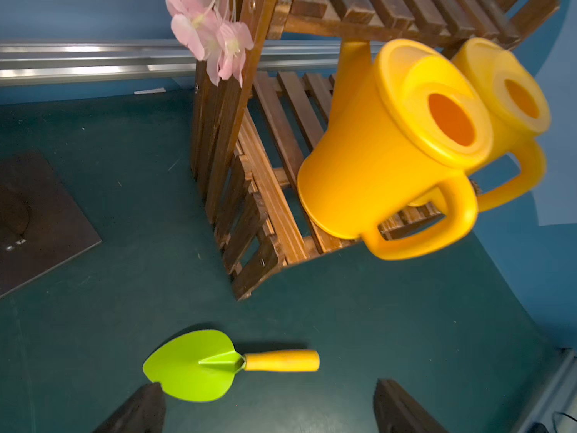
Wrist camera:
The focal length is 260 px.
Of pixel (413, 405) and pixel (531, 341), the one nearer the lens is pixel (413, 405).
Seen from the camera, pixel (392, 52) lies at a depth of 6.9 in.
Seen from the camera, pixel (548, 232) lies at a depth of 22.5 in.
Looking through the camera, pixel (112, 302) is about 10.9 in away.
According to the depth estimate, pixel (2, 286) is 9.5 in from the camera.
